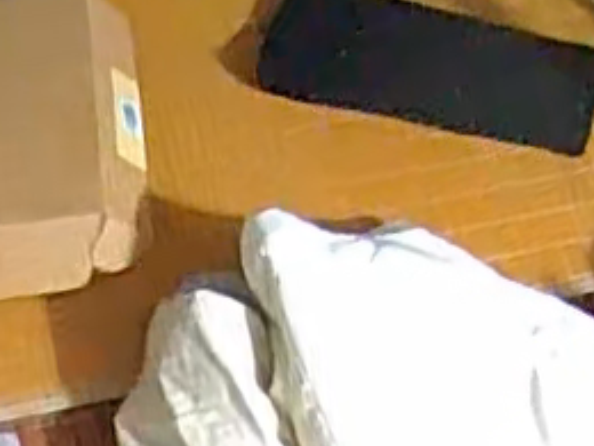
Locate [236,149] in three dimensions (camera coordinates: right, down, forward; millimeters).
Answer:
(-76, -92, 1625)

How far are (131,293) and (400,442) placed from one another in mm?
377

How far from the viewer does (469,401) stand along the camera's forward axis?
4.209 ft

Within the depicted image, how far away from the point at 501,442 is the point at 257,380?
0.253 meters

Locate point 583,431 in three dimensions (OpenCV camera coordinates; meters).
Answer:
(0.286, 0.208, 1.275)

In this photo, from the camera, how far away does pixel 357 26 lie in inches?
65.72

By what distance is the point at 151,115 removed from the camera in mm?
1655

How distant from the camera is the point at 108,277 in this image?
58.38 inches

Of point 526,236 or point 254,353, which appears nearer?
point 254,353

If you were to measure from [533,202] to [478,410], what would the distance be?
0.360 meters

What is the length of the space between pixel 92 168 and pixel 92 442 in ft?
1.022

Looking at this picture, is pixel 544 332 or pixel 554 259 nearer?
pixel 544 332

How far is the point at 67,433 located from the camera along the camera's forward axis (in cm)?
141.6

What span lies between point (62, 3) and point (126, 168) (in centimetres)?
23.7

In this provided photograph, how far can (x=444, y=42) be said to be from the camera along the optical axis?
5.402 ft

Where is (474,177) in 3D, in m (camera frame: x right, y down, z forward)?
(0.217, -0.056, 1.570)

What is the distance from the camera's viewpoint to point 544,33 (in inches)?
64.07

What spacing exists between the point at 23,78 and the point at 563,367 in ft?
2.440

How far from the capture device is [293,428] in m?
1.277

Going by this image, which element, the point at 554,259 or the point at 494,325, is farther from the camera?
the point at 554,259

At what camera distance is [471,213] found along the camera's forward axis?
1560 mm
